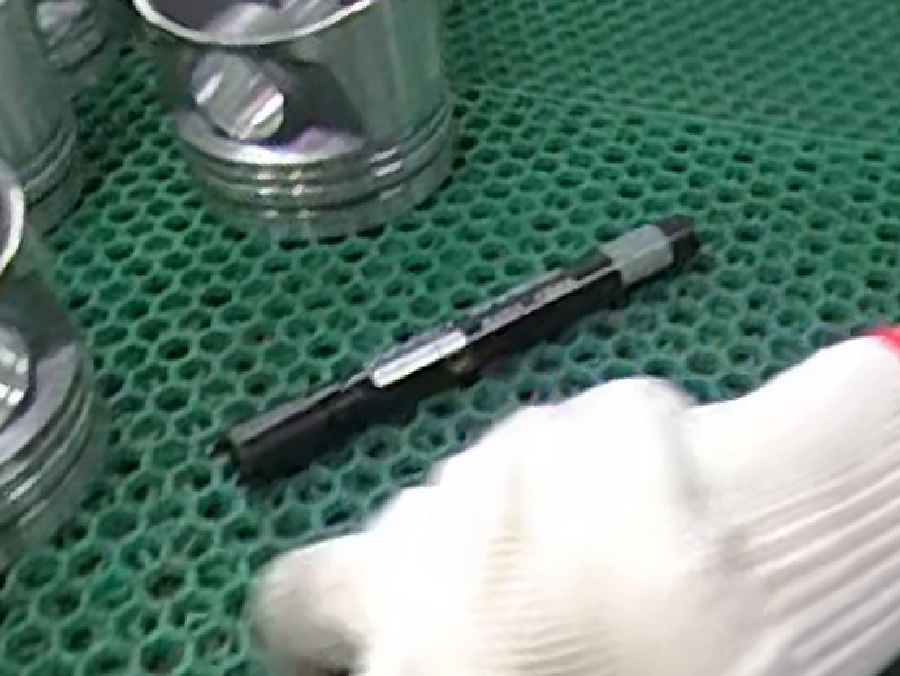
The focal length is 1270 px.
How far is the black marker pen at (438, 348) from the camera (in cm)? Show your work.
Edge pixels: (234, 463), (698, 236)
True span across the view ≈ 14.2 cm
Span in the image = √((698 - 234)² + (463 - 236)²) = 517 px
Depth = focal length · true span / span in the image = 1270 · 14.2 / 517 = 34.9 cm
